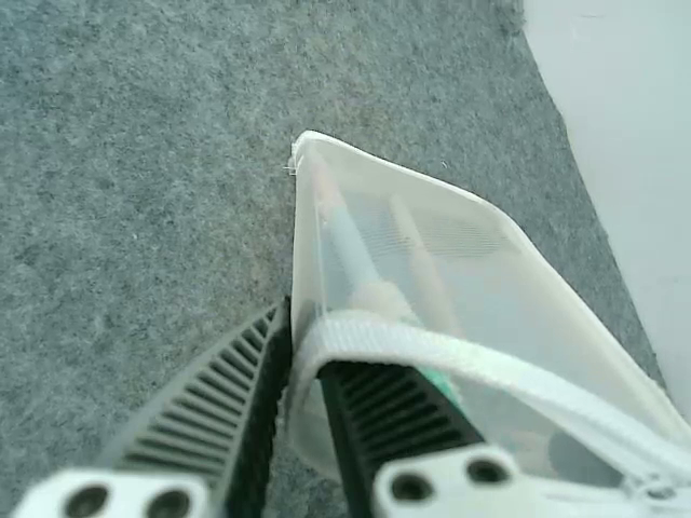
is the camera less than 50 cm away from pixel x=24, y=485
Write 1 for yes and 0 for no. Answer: 1
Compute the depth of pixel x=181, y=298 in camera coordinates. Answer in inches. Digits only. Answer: 9.2
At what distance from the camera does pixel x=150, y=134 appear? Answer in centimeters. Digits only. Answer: 24.1
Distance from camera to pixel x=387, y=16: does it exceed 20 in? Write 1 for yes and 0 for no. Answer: 0
